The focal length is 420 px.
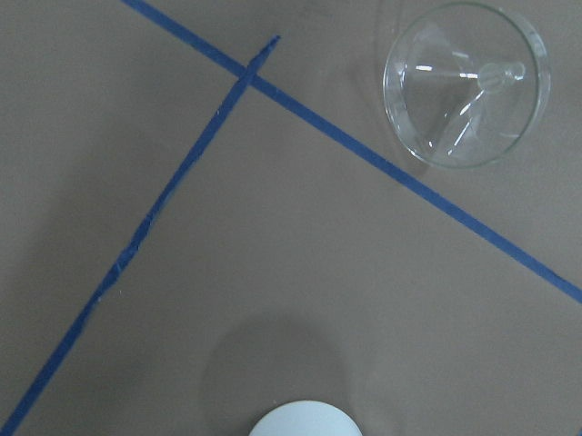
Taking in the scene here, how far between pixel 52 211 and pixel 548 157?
394 millimetres

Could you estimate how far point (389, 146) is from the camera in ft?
1.100

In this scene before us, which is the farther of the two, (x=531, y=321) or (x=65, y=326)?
(x=531, y=321)

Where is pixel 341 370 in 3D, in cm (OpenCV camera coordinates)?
(4.0, 12.0, 33.8)

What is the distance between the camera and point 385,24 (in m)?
0.333

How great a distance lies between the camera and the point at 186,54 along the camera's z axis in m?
0.322

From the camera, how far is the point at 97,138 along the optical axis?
0.319 meters

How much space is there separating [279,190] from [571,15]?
0.280 meters

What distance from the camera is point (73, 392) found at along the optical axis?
1.058 ft

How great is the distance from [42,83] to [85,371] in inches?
8.70

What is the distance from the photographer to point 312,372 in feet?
1.104

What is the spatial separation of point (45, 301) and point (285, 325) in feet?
0.601

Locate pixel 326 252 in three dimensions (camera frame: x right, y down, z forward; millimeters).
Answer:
(28, 25, 334)

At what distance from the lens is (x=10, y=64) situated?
12.35 inches

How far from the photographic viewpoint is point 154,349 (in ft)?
1.071

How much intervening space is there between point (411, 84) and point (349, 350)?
0.217 meters

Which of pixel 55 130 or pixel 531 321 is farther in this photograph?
pixel 531 321

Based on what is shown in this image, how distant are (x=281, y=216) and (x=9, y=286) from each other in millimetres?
211

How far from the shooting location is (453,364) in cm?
34.4

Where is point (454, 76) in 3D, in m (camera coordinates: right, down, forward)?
(0.130, -0.115, 0.338)

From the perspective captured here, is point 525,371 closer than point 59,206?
No
